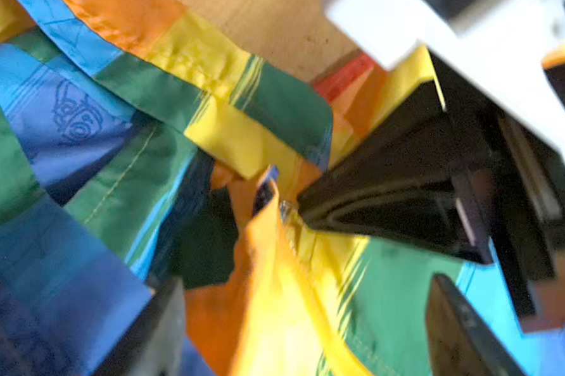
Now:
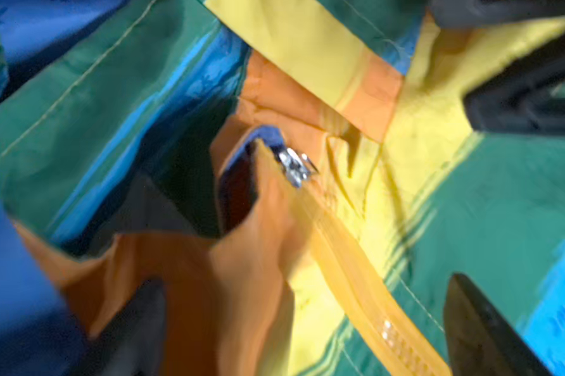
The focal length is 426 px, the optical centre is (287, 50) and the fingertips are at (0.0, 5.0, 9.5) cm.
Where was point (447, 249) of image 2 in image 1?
[378, 298]
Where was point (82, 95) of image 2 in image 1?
[114, 200]
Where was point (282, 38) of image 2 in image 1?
[240, 153]
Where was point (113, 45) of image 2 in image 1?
[128, 167]
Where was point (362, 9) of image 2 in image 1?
[292, 129]
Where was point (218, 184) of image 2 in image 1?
[240, 227]
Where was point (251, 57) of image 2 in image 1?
[220, 168]
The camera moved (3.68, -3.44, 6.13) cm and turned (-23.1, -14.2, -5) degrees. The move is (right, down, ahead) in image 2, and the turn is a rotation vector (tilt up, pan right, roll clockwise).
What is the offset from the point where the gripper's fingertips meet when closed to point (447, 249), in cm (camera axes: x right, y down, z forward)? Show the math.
Same point in image 1: (378, 298)
Lens distortion: small
Without the rotation = (378, 298) rotated by (23.1, 14.2, 5) degrees = (462, 123)
Disparity in y = 123 - 249 = -126 px
Pixels from centre = 123 - 50 = 73 px
Depth = (focal length * move down - pixels from centre * move ahead) / disparity = (426 * (-3.44) - 73 * 6.13) / (-126) = (-1465.44 - 447.49) / (-126) = -1912.93 / (-126) = 15.2 cm
Right of the camera ≈ 5.7 cm
Down from the camera ≈ 6.6 cm
Offset = (right, down, depth) - fingertips = (5.7, 6.6, 15.2) - (0.0, 5.0, 9.5) = (5.7, 1.6, 5.7) cm
Between the fingers? no
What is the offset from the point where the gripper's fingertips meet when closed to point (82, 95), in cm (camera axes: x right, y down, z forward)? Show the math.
Same point in image 1: (114, 200)
Lens distortion: small
Without the rotation = (114, 200) rotated by (23.1, 14.2, 5) degrees = (230, 9)
Disparity in x = 230 - 82 = 148 px
Pixels from centre = 230 - 287 = -57 px
Depth = (focal length * move right - pixels from centre * move ahead) / disparity = (426 * 3.68 - (-57) * 6.13) / 148 = (1567.68 - (-349.41)) / 148 = 1917.09 / 148 = 13.0 cm
Right of the camera = (x - centre x) * depth / focal length = (82 - 287) * 13.0 / 426 = -6.3 cm
Down from the camera = (y - centre y) * depth / focal length = (95 - 50) * 13.0 / 426 = 1.4 cm
Offset = (right, down, depth) - fingertips = (-6.3, 1.4, 13.0) - (0.0, 5.0, 9.5) = (-6.3, -3.6, 3.5) cm
Between the fingers? no
